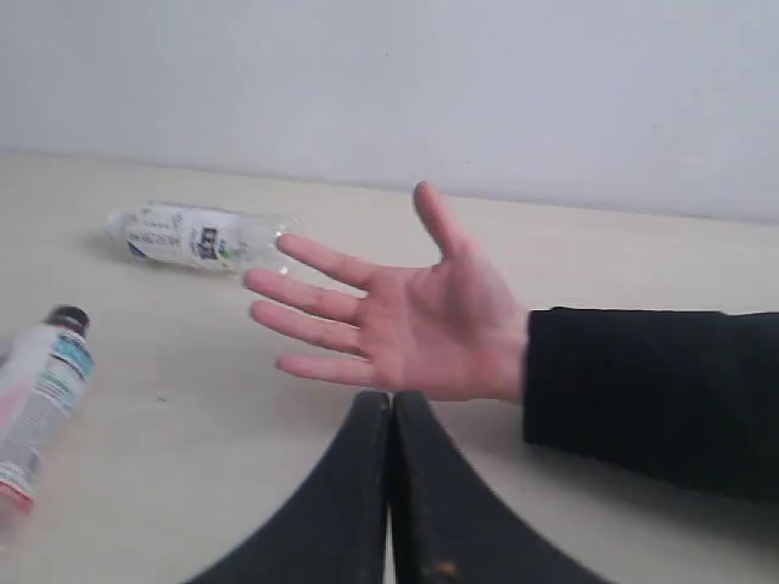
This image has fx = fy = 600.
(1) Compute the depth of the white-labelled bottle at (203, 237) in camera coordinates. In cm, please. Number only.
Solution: 57.7
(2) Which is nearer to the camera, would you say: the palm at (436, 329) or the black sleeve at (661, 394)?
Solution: black sleeve
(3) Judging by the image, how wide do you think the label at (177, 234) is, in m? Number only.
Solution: 0.055
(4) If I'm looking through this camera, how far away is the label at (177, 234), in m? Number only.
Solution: 0.586
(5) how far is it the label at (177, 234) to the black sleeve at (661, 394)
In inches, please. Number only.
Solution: 17.8
